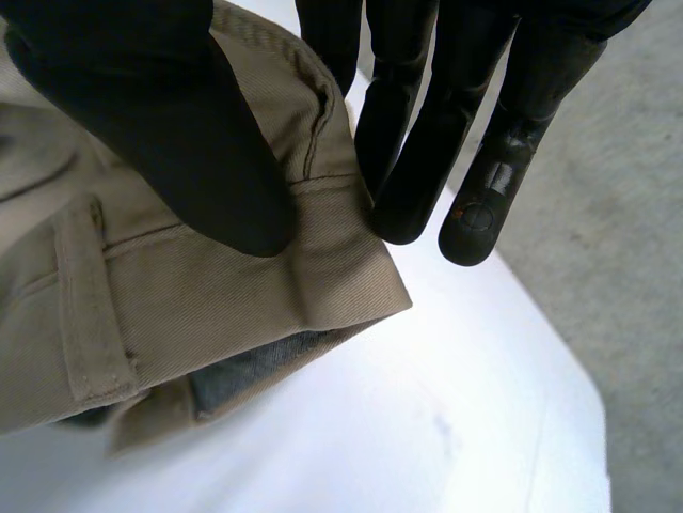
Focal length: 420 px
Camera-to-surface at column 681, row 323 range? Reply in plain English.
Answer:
Somewhere near 575 millimeters.
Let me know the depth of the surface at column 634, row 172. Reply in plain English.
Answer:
551 millimeters.
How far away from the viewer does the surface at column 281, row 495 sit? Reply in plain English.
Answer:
About 231 millimeters from the camera.
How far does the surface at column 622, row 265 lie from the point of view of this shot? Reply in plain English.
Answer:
I'd estimate 590 millimeters.
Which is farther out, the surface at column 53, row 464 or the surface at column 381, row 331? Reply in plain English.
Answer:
It's the surface at column 381, row 331.
